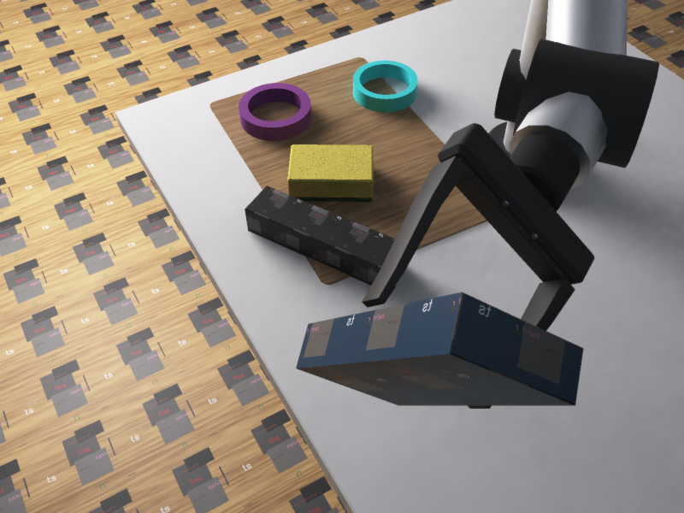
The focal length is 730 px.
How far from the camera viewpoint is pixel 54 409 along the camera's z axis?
1.503 meters

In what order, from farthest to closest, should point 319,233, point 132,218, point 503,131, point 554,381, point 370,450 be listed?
point 132,218 > point 503,131 > point 319,233 > point 370,450 > point 554,381

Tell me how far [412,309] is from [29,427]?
1.295 m

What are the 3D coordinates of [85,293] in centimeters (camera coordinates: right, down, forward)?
(-60.3, 8.7, 170.2)

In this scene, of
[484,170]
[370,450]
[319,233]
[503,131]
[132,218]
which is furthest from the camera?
[132,218]

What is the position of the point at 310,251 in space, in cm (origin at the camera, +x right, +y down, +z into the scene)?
(-3.7, -0.6, 86.2)

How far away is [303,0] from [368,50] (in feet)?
4.967

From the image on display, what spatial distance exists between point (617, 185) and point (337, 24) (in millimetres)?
1691

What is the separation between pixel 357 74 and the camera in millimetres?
1073

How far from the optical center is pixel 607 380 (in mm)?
759

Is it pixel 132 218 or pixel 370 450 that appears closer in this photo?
pixel 370 450

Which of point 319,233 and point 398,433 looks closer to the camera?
point 398,433

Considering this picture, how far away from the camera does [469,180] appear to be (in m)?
0.510

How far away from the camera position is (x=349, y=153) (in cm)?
93.8

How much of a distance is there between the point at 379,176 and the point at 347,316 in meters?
0.504

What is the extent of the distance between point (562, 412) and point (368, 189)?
0.357 m

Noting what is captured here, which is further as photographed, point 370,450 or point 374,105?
point 374,105

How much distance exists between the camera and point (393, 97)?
1036 mm

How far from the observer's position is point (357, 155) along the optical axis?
93.6 cm

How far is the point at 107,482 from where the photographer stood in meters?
1.398

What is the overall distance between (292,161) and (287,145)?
8.5 cm

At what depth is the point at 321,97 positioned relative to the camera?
1.077 m

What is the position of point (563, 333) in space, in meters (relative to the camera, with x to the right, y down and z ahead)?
(0.244, 0.084, 0.799)
